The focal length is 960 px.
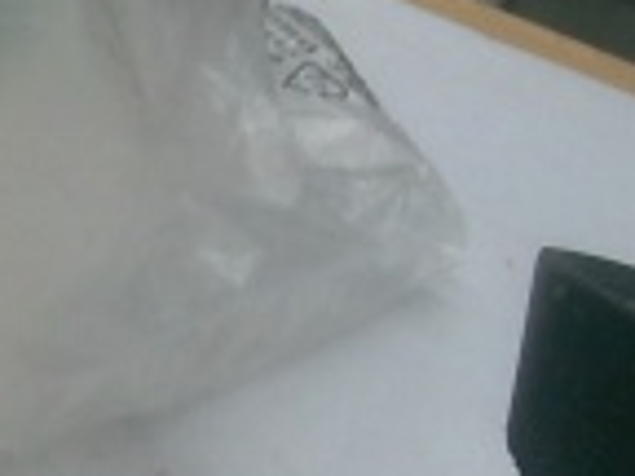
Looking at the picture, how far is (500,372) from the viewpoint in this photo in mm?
260

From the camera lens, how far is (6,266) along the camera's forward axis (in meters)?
0.223

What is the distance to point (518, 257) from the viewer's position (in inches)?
12.10

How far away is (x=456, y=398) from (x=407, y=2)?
0.950ft

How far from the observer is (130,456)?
195 mm

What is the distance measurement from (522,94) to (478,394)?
7.37 inches

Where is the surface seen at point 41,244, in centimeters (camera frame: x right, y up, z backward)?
(-6.8, -0.1, -23.0)

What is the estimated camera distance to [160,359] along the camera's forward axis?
0.220 m

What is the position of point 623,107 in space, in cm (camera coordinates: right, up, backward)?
(11.8, 5.1, -42.2)

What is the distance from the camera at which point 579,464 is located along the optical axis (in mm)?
98

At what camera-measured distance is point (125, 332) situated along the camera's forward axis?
223 millimetres

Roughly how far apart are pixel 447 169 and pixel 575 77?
0.120m

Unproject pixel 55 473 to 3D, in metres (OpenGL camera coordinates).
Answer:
(-0.052, -0.047, -0.185)

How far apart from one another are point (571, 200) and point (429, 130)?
52 millimetres

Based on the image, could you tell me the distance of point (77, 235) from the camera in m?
0.235

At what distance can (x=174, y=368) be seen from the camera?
220 millimetres
